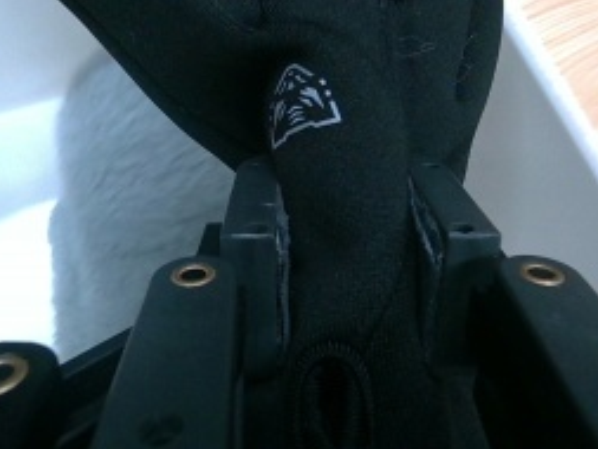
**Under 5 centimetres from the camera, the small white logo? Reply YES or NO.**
NO

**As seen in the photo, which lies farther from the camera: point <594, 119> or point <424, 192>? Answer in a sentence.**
Point <594, 119> is the more distant one.

